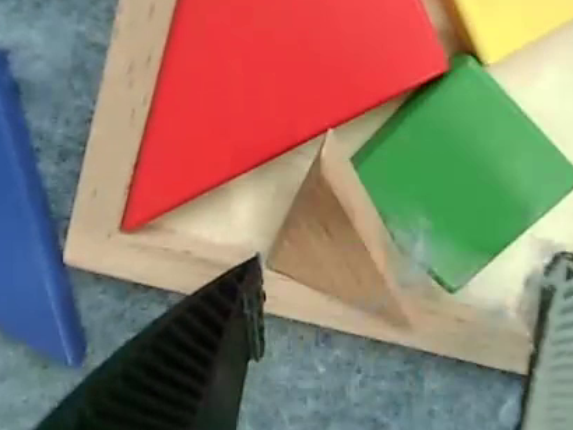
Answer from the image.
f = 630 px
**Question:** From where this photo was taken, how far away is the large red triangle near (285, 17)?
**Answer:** 0.109 metres, roughly.

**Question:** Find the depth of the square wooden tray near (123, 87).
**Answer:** The camera is 0.113 metres from the square wooden tray near (123, 87).

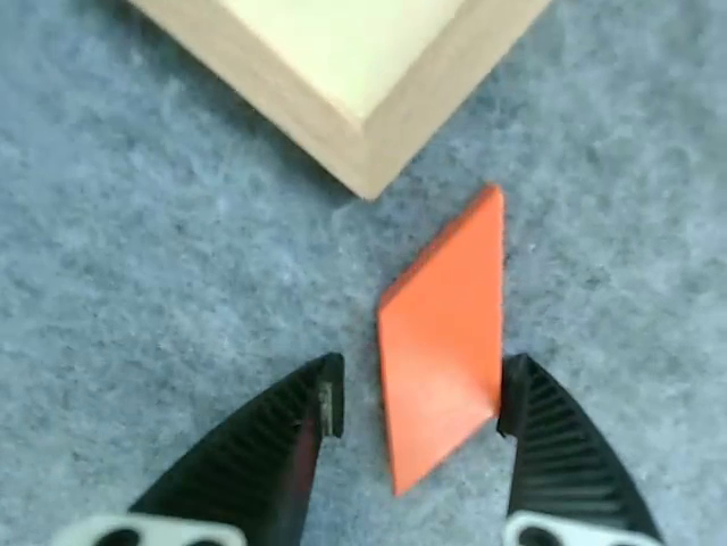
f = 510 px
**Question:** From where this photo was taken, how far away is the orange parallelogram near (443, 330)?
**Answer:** 0.108 metres, roughly.

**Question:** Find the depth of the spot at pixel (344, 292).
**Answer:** The camera is 0.112 metres from the spot at pixel (344, 292).

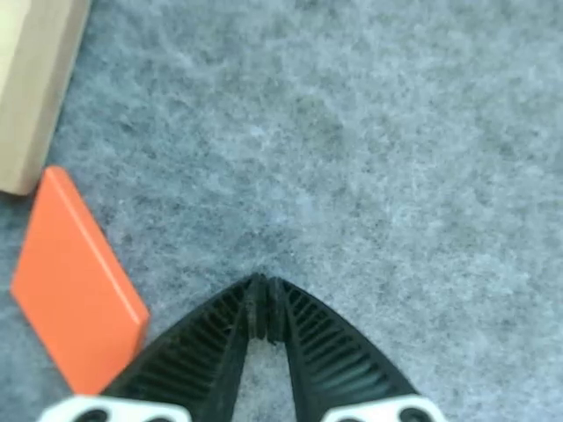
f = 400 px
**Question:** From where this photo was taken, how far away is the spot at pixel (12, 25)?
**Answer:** 0.110 metres, roughly.

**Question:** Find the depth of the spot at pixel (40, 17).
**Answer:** The camera is 0.112 metres from the spot at pixel (40, 17).

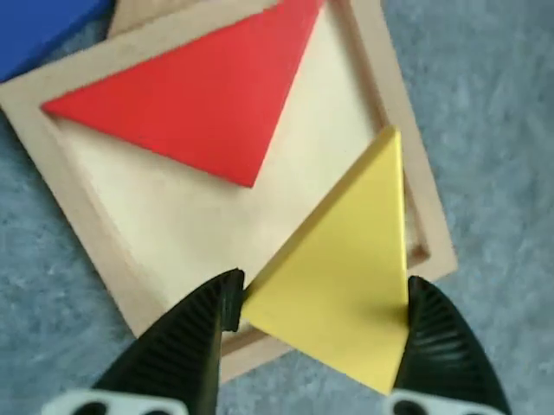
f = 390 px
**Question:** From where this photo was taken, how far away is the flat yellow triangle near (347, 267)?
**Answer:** 0.107 metres, roughly.

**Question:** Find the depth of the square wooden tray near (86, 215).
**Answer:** The camera is 0.128 metres from the square wooden tray near (86, 215).

